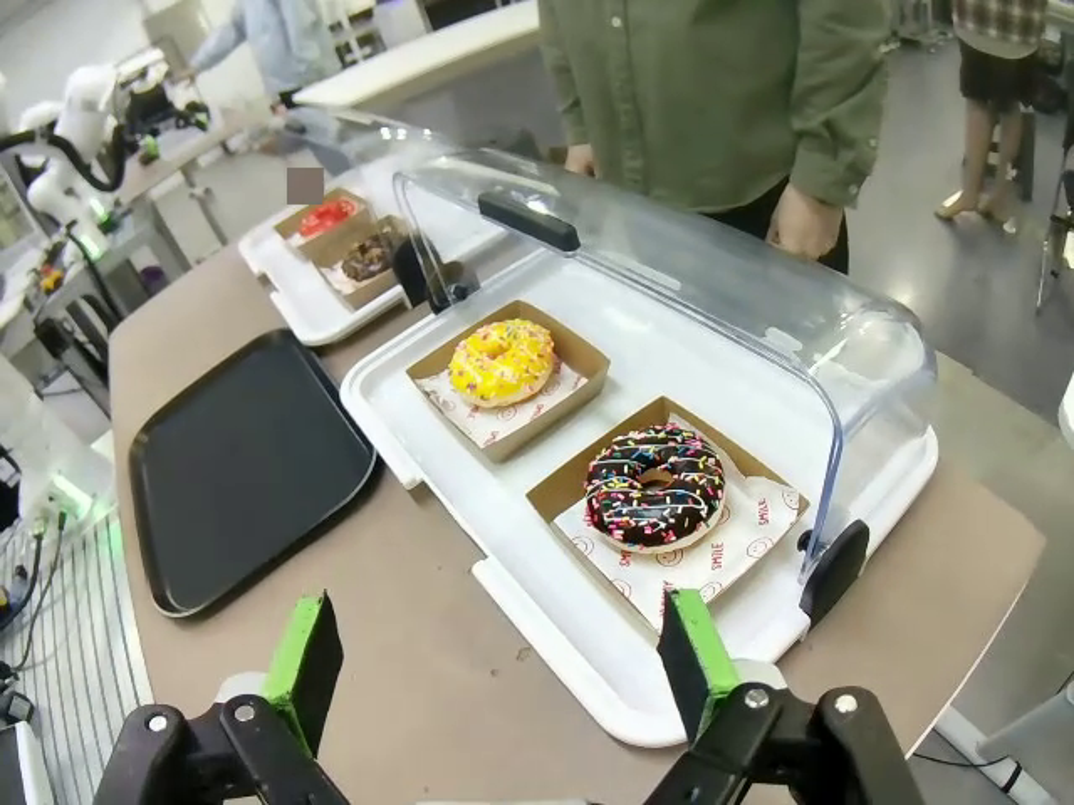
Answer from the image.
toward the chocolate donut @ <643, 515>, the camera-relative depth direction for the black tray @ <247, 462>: closer
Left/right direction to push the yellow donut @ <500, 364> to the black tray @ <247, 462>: left.
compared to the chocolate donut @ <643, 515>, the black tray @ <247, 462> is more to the left in this shot.
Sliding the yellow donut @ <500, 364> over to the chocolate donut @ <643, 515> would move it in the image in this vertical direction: down.
